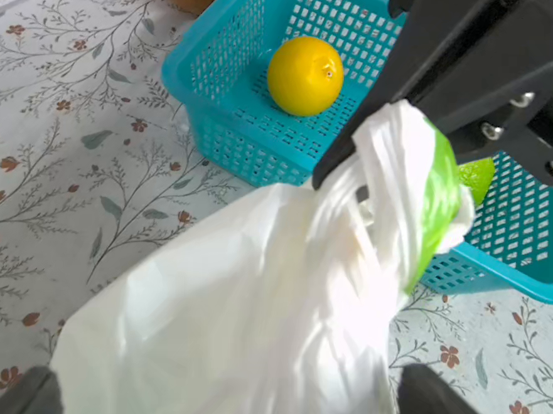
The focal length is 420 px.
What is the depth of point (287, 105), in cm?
46.1
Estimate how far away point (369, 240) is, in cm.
10.7
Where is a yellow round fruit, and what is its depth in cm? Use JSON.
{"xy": [304, 74], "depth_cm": 44.0}
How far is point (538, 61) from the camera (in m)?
0.109
